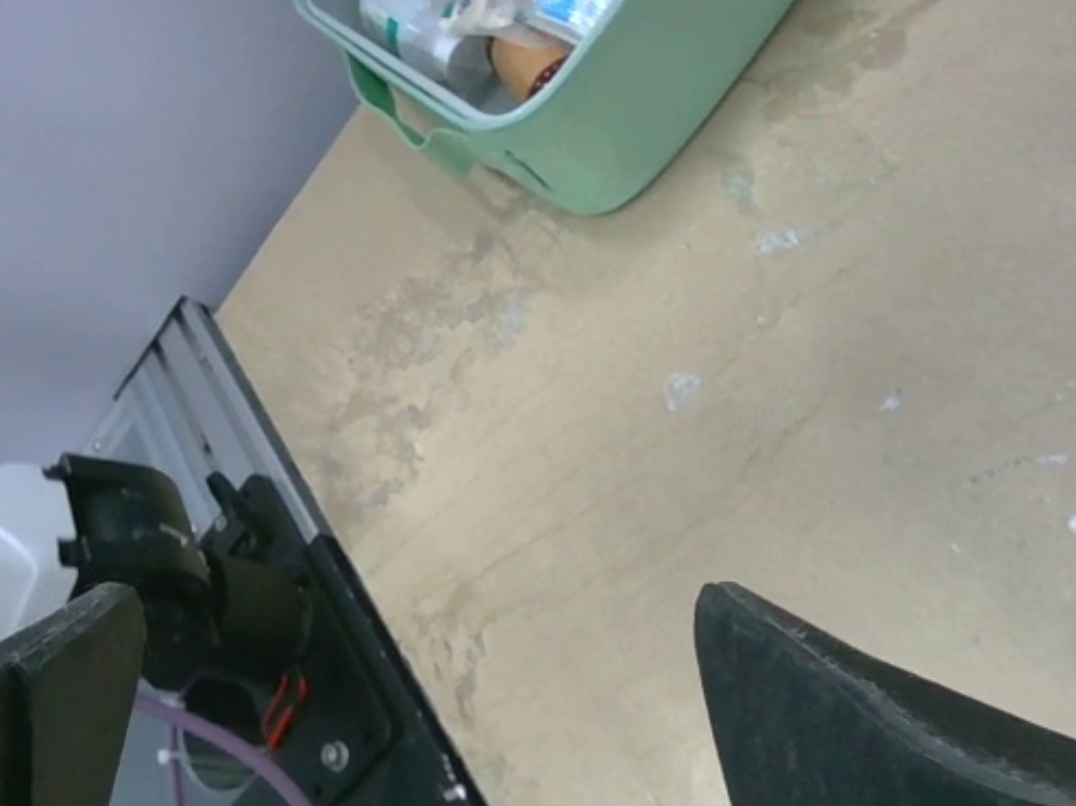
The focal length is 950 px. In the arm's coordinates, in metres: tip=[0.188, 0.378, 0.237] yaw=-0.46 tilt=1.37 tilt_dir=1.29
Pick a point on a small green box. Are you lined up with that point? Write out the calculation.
Small green box: pixel (580, 144)
Going straight down, the gripper lands at: (890, 755)
Offset right in the image ≈ -0.060 m
Offset up in the image ≈ 0.252 m
Image right, in the arm's axes = (cos(yaw), sin(yaw)) = (cos(-0.46), sin(-0.46)) = (0.896, -0.444)
Image up, in the arm's axes = (-sin(yaw), cos(yaw)) = (0.444, 0.896)
Move = offset right × image right + offset up × image up = -0.060 × (0.896, -0.444) + 0.252 × (0.444, 0.896) = (0.058, 0.252) m
Goal = tip + move = (0.188, 0.378) + (0.058, 0.252) = (0.246, 0.630) m
Length of the move = √(0.058² + 0.252²) = 0.259 m
Lined up (within 0.02 m)? 0.259 ≥ 0.02, so no
